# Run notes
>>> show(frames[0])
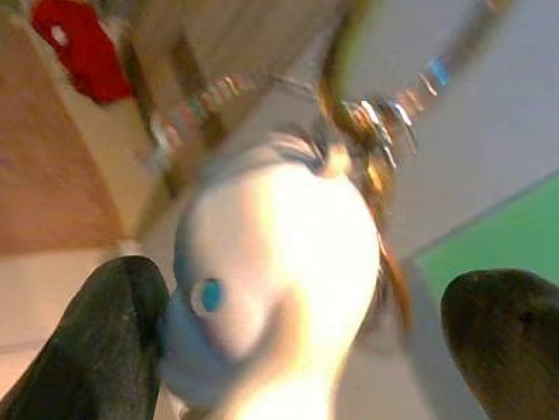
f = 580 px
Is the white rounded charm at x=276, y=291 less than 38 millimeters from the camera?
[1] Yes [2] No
[2] No
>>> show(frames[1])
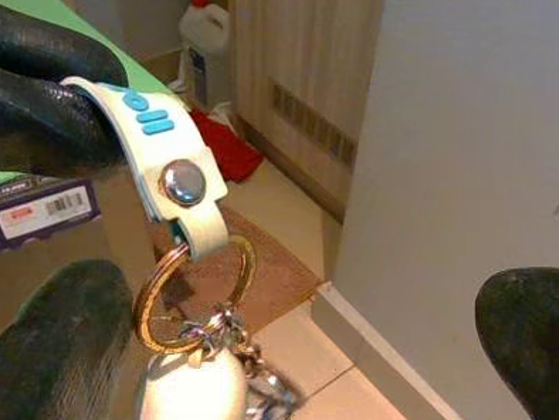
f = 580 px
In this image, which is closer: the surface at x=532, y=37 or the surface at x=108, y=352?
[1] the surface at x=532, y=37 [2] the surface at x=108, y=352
[2] the surface at x=108, y=352
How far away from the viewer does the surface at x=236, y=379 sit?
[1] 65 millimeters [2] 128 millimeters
[2] 128 millimeters
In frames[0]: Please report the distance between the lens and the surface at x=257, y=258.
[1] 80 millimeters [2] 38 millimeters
[1] 80 millimeters
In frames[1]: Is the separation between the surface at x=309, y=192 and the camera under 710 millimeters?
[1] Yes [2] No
[2] No
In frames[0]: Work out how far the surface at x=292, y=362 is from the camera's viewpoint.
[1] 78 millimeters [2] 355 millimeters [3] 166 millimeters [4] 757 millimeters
[1] 78 millimeters
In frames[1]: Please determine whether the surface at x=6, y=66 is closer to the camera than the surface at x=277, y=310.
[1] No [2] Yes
[2] Yes
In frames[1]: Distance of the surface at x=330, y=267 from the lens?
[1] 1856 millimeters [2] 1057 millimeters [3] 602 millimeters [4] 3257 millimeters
[2] 1057 millimeters
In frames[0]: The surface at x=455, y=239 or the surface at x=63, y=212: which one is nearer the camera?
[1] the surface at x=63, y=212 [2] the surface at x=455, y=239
[2] the surface at x=455, y=239
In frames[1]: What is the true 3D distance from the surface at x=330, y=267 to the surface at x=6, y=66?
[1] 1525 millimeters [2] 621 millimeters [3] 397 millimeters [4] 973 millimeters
[4] 973 millimeters
